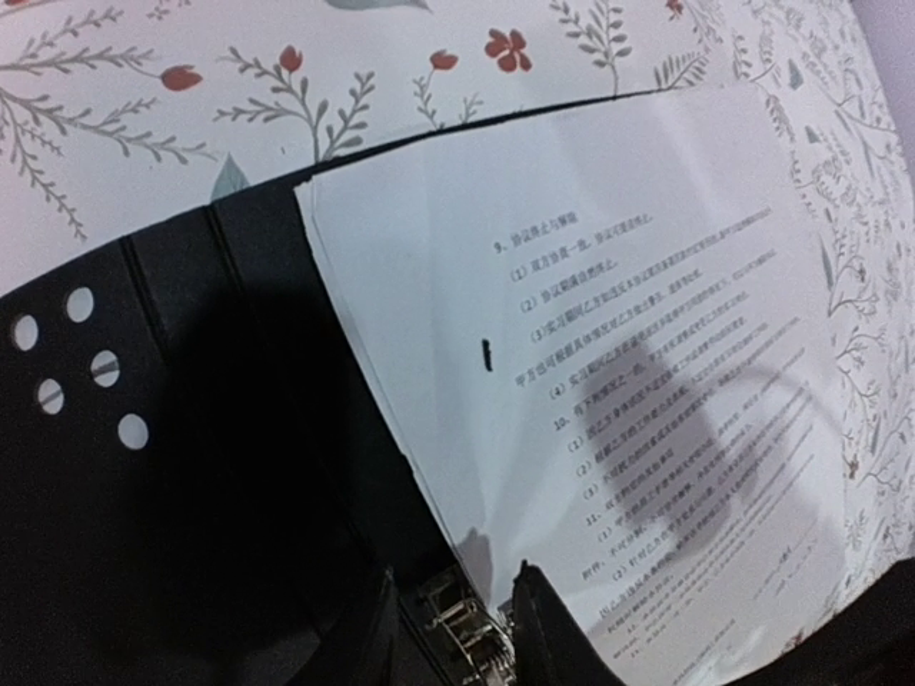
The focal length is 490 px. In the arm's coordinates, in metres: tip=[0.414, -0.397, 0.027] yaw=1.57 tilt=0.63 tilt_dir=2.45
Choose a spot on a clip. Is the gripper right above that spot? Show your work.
Clip: at (465, 629)
Spot straight below the gripper: (455, 588)
Gap right in the picture ≈ -0.009 m (as if seen from straight overhead; perspective puts the point's pixel right of the landing spot)
Gap up in the picture ≈ 0.004 m
Picture right, in the arm's axes = (cos(yaw), sin(yaw)) = (cos(1.57), sin(1.57)) = (0.001, 1.000)
Picture up, in the arm's axes = (-sin(yaw), cos(yaw)) = (-1.000, 0.001)
Move = gap right · picture right + gap up · picture up = -0.009 · (0.001, 1.000) + 0.004 · (-1.000, 0.001) = (-0.004, -0.009) m
New position = tip + move = (0.414, -0.397) + (-0.004, -0.009) = (0.410, -0.406) m
Distance to move = √((-0.004)² + (-0.009)²) = 0.010 m
Lined up (within 0.02 m)? 0.010 < 0.02, so yes
